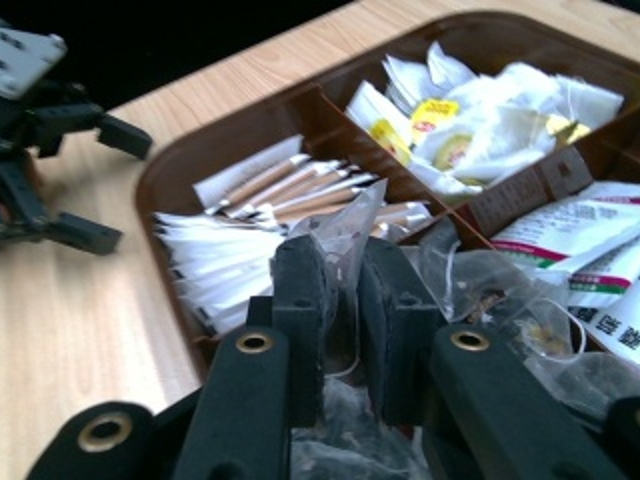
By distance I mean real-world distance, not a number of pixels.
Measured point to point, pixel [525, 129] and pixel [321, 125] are five inches apart.
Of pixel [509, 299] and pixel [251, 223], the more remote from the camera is pixel [251, 223].
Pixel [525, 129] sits nine inches from the camera.
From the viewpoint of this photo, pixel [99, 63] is forty inches away.
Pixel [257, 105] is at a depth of ten inches.
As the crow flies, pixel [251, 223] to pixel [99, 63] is forty-one inches.
